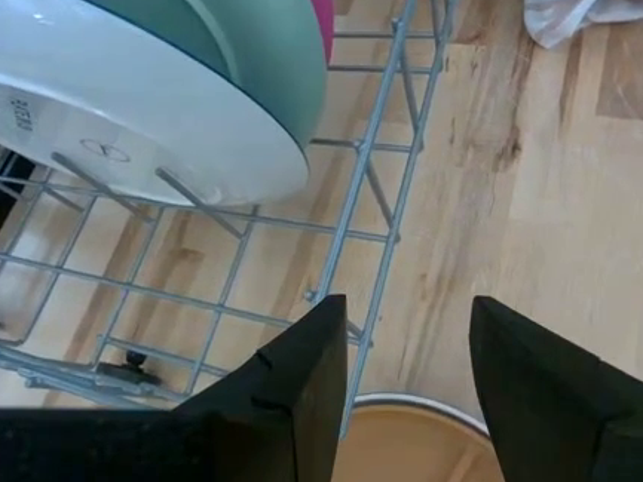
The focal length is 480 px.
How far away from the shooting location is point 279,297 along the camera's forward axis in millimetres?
355

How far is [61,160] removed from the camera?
28.3 cm

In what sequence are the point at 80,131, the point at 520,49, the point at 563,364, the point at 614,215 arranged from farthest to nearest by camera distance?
the point at 520,49, the point at 614,215, the point at 80,131, the point at 563,364

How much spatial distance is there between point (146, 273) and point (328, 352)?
0.347 metres

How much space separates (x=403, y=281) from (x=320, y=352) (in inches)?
10.19

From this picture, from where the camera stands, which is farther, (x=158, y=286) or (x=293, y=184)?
(x=158, y=286)

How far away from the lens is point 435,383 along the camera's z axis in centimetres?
29.9

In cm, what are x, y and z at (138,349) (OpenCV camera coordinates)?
(-13.7, 8.2, 37.0)

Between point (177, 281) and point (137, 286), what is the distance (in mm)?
32

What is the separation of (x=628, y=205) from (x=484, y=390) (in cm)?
27.3

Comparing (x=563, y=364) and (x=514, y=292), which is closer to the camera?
(x=563, y=364)

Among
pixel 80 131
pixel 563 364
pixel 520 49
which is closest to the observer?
pixel 563 364

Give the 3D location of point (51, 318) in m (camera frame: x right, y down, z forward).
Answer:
(-0.224, 0.064, 0.411)

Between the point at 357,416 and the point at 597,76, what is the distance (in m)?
0.296

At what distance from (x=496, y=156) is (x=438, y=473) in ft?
0.709

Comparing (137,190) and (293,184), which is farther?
(137,190)

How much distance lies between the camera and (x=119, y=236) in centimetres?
42.1

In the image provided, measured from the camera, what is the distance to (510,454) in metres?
0.082

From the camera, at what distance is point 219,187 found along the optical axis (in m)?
0.256

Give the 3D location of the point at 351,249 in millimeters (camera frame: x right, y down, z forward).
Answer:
(22, 6, 351)

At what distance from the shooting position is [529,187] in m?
0.326

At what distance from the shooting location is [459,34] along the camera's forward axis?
39.1cm

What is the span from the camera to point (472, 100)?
365mm
